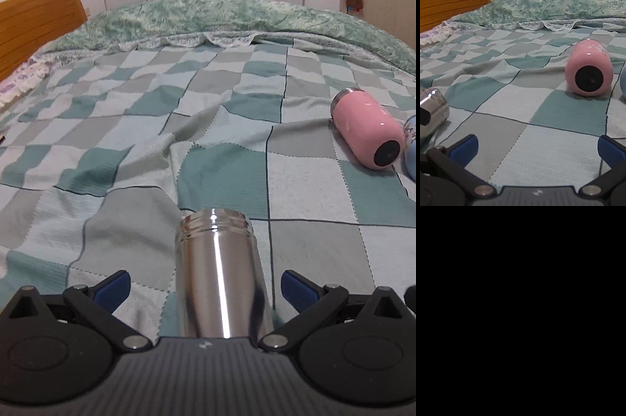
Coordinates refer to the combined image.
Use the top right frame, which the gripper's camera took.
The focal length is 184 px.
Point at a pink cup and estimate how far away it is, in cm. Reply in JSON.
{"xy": [590, 71], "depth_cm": 28.2}
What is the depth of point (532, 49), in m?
0.60
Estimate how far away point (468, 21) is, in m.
1.22
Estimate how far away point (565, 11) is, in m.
0.96
